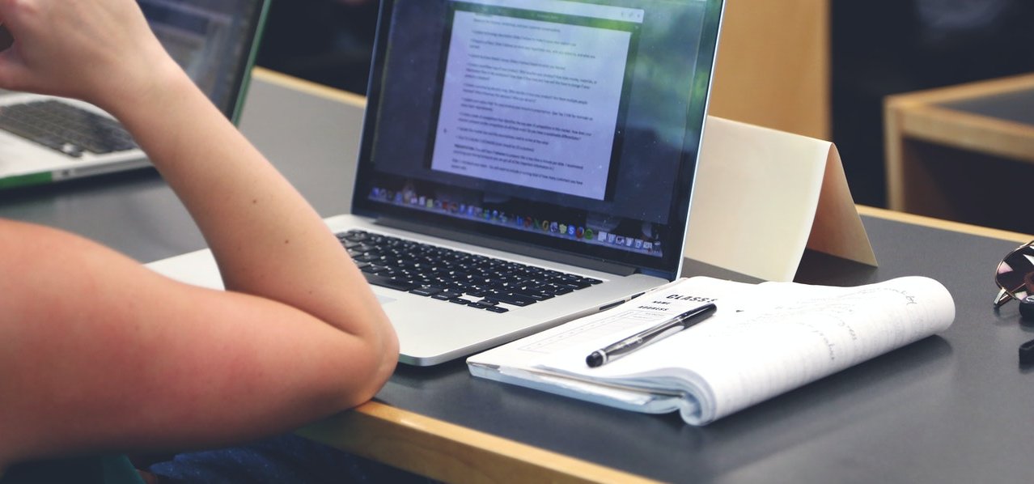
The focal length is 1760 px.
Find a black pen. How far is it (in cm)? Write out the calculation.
Position in the image: (650, 335)
Endpoints: (585, 363), (717, 306)
Apparent size = √((717 − 585)² + (363 − 306)²) = 144 px
Actual size ≈ 8.6 cm
Depth = focal length × actual size / apparent size = 1760 × 8.6 / 144 = 105.1 cm
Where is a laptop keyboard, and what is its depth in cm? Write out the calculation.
Position in the image: (455, 273)
Endpoints: (341, 244), (599, 282)
Apparent size = √((599 − 341)² + (282 − 244)²) = 261 px
Actual size ≈ 18.4 cm
Depth = focal length × actual size / apparent size = 1760 × 18.4 / 261 = 124.1 cm
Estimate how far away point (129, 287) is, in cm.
89.9
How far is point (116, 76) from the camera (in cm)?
98.0
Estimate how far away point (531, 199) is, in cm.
131.2
